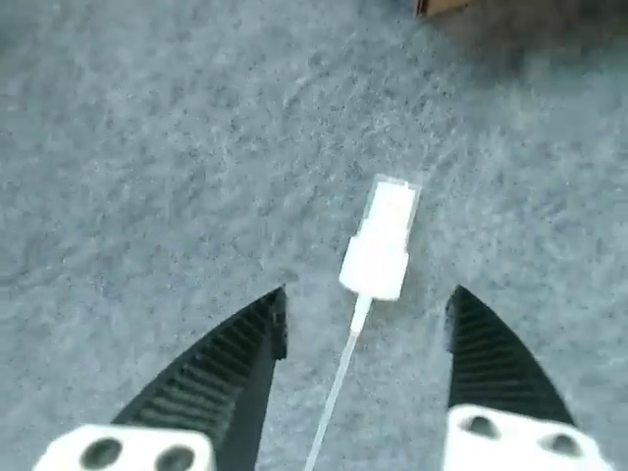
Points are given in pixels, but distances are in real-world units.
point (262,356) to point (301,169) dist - 8 cm
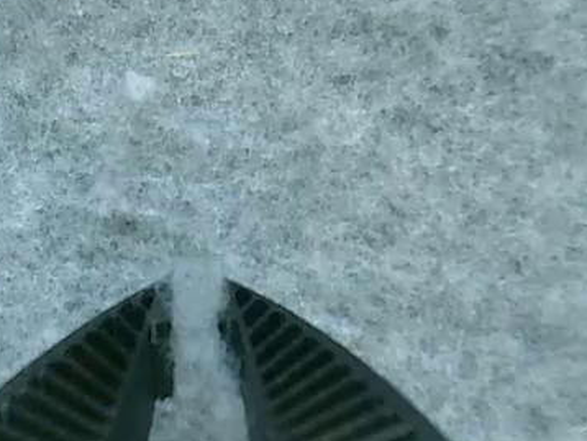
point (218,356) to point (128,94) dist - 5 cm
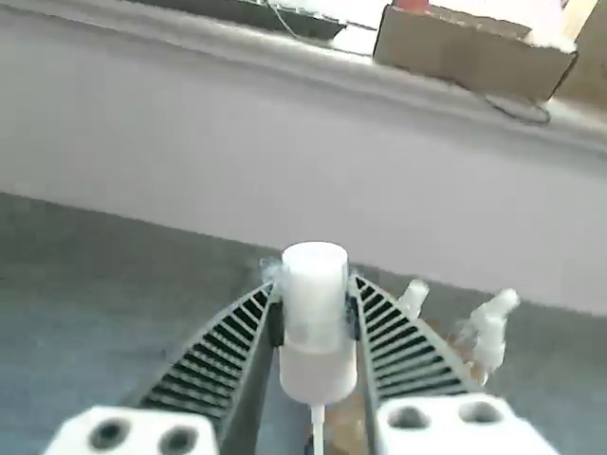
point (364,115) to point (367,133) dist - 2 cm
